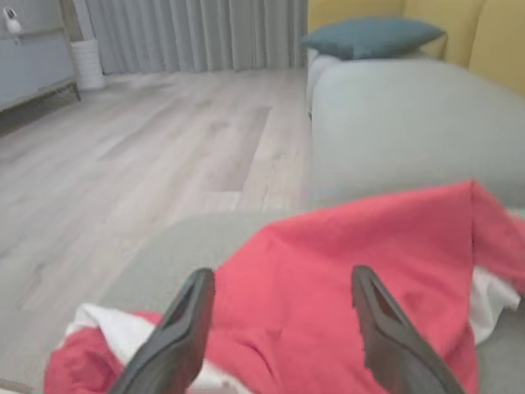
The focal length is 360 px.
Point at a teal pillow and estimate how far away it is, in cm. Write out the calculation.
Pixel: (363, 38)
Opposite edges: (303, 42), (443, 32)
Size in the image = sqrt((443 - 303)**2 + (42 - 32)**2) = 140 px
True size ~ 62.0 cm
Depth = focal length * true size / size in the image = 360 * 62.0 / 140 = 159.4 cm
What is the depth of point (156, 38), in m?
3.301
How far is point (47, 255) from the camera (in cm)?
100.5
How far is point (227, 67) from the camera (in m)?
3.420
